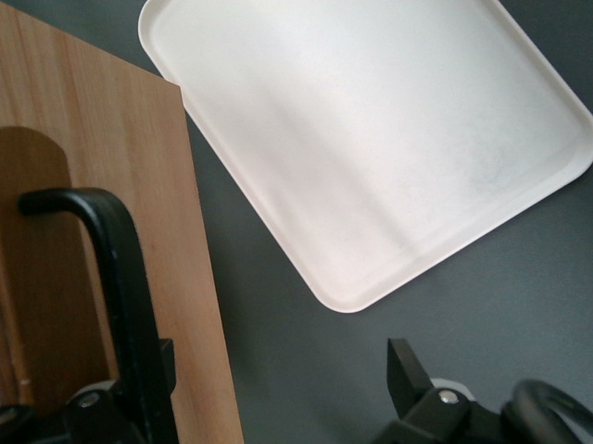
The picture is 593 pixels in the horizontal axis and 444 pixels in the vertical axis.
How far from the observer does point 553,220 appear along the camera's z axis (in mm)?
291

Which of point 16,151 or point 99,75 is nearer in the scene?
point 16,151

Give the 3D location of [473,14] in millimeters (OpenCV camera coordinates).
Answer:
(141, -171, 290)

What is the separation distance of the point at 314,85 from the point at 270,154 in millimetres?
78

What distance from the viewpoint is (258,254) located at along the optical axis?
14.83 inches

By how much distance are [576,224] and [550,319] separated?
8.3cm

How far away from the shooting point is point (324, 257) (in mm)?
352

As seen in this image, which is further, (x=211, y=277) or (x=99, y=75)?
(x=211, y=277)

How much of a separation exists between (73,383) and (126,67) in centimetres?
14.3

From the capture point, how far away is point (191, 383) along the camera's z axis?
0.184 m

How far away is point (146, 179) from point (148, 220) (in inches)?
0.82

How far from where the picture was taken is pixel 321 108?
335 millimetres

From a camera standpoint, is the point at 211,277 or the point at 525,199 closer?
the point at 211,277

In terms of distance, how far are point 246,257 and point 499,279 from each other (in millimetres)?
242

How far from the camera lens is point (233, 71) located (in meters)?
0.357

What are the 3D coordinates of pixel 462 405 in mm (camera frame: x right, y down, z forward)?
(42, 47, 91)

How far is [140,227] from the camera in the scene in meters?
0.168

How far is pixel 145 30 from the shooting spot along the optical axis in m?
0.379

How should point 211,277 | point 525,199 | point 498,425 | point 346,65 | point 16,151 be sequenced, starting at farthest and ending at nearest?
point 346,65
point 525,199
point 211,277
point 16,151
point 498,425

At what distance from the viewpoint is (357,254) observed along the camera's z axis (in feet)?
1.122

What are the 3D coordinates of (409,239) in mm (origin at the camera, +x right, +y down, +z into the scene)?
(99, 15, 326)

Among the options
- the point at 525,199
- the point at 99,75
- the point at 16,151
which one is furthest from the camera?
the point at 525,199

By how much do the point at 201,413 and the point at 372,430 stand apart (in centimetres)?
24.3
